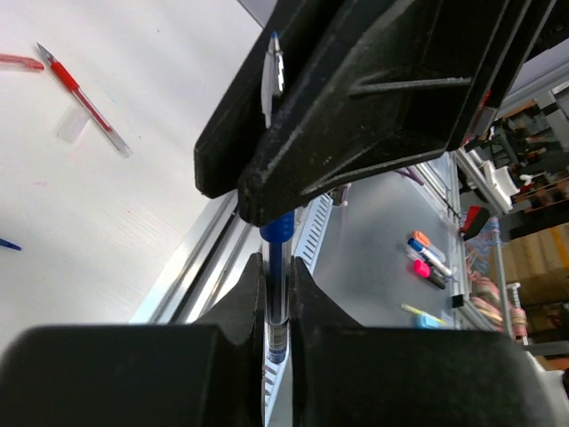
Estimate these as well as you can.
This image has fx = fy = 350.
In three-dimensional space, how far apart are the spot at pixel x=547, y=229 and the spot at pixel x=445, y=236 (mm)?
3425 mm.
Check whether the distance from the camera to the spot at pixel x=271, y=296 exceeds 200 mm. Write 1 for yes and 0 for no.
0
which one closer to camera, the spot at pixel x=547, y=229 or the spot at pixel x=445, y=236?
The spot at pixel x=445, y=236.
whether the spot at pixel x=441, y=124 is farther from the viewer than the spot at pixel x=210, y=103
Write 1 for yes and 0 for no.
0
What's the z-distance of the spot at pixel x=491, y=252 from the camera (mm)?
2489 mm.
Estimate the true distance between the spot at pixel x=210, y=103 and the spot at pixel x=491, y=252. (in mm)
2597 mm.
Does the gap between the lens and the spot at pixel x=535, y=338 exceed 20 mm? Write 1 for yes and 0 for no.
1
